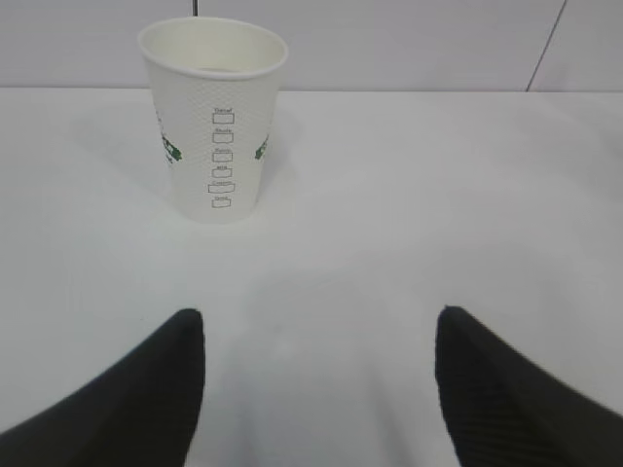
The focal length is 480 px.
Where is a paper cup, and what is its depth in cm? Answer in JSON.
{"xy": [219, 91], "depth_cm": 25.7}
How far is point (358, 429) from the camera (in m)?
0.237
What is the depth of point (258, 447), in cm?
21.9
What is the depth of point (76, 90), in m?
0.459
